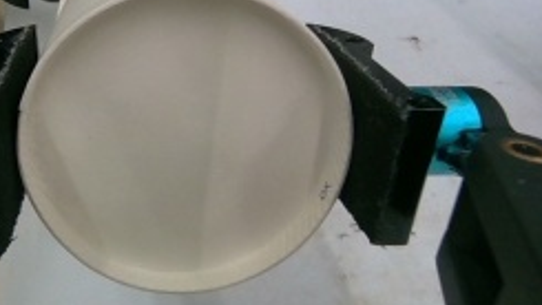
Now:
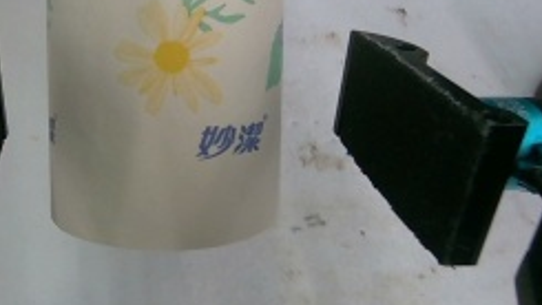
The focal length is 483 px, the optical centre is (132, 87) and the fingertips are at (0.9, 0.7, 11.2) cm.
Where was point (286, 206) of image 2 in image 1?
[330, 215]
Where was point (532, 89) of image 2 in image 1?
out of view
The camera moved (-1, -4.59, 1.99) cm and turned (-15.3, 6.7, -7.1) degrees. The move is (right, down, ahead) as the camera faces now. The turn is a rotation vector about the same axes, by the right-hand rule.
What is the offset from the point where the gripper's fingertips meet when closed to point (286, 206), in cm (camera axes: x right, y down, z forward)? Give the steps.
Same point in image 1: (330, 215)
Lens distortion: small
With the camera's turn undone = (330, 215) rotated by (15.3, -6.7, 7.1) degrees = (252, 99)
Parallax in y = 99 - 206 = -107 px
Pixels from centre = 99 - 87 = 12 px
Depth = (focal length × move down - pixels from centre × move ahead) / parallax = (483 × (-4.59) - 12 × 1.99) / (-107) = (-2216.97 - 23.88) / (-107) = -2240.85 / (-107) = 20.9 cm
Right of the camera = (x - centre x) × depth / focal length = (286 - 132) × 20.9 / 483 = 6.7 cm
Down from the camera = (y - centre y) × depth / focal length = (206 - 87) × 20.9 / 483 = 5.1 cm
From the fingertips = (right, down, depth) - fingertips = (6.7, 5.1, 20.9) - (0.9, 0.7, 11.2) = (5.8, 4.4, 9.7) cm
Would the fingertips close on that exact spot? no
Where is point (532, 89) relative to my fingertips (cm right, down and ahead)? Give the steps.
Same point in image 1: out of view, so can't triangulate
Depth by eye ≈ 25.4 cm
Right of the camera ≈ 21.3 cm
Down from the camera ≈ 0.1 cm
From the fingertips = (right, down, depth) - fingertips = (21.3, 0.1, 25.4) - (0.9, 0.7, 11.2) = (20.4, -0.6, 14.2) cm
Would the fingertips close on that exact spot? no
